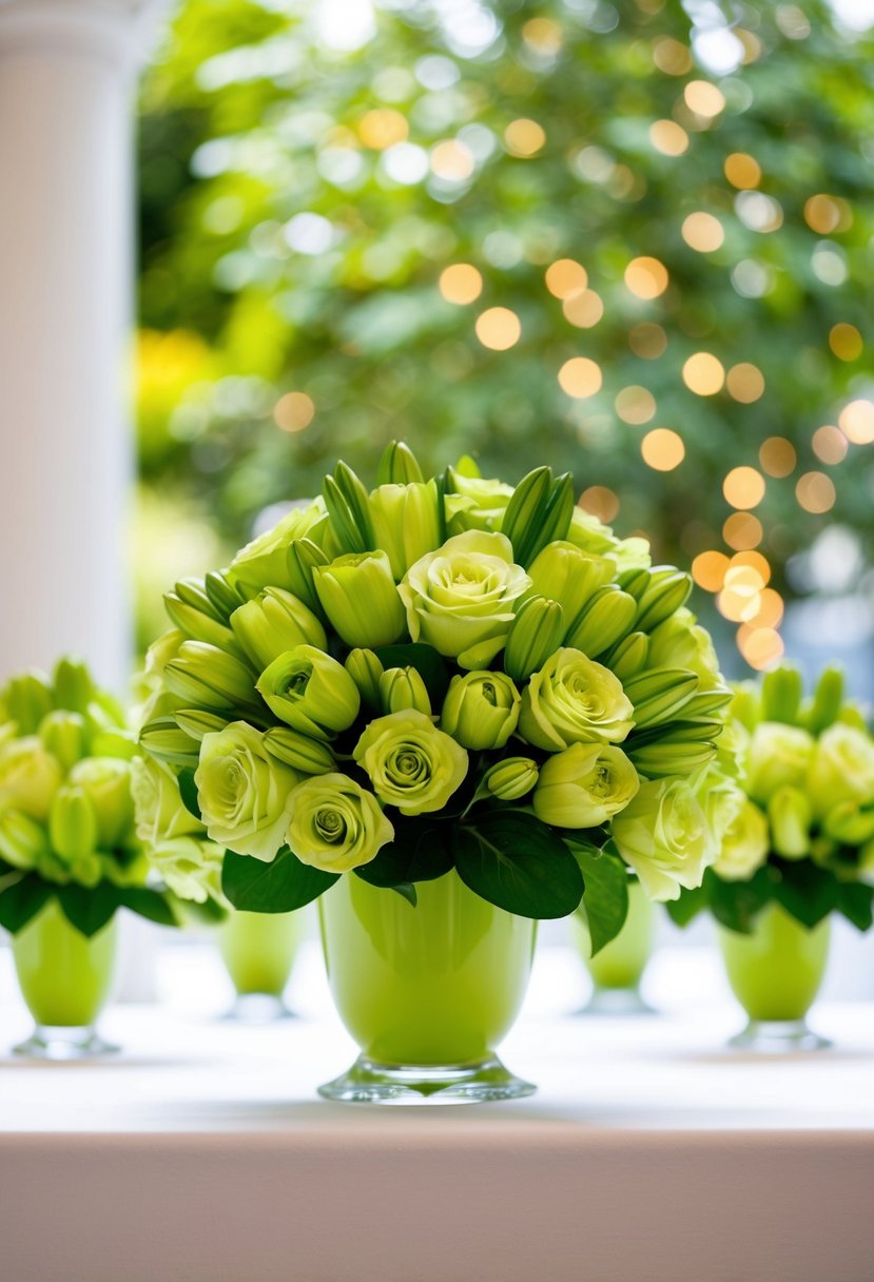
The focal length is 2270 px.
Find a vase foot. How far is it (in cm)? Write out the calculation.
Position in the image: (427, 1084)
Endpoints: (319, 1088), (535, 1086)
Span in pixels = √((535 − 319)² + (1088 − 1086)²) = 216 px
True span ≈ 10.5 cm
Distance from the camera = focal length × true span ÷ span in pixels = 2270 × 10.5 ÷ 216 = 110.3 cm
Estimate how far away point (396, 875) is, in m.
1.058
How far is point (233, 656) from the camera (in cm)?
108.2
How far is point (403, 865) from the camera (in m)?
1.061
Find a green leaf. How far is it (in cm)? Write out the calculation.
Position in the image: (518, 865)
Endpoints: (455, 829), (580, 900)
Span in pixels = √((580 − 455)² + (900 − 829)²) = 144 px
True span ≈ 6.7 cm
Distance from the camera = focal length × true span ÷ span in pixels = 2270 × 6.7 ÷ 144 = 105.6 cm
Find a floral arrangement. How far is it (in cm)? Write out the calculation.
Position in the image: (434, 705)
Endpoints: (148, 700), (721, 711)
Span in pixels = √((721 − 148)² + (711 − 700)²) = 573 px
True span ≈ 27.0 cm
Distance from the camera = focal length × true span ÷ span in pixels = 2270 × 27.0 ÷ 573 = 107.0 cm
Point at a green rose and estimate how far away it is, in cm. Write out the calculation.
Position in the image: (464, 597)
Endpoints: (440, 653), (492, 535)
Span in pixels = √((492 − 440)² + (653 − 535)²) = 129 px
True span ≈ 6.0 cm
Distance from the camera = focal length × true span ÷ span in pixels = 2270 × 6.0 ÷ 129 = 105.6 cm
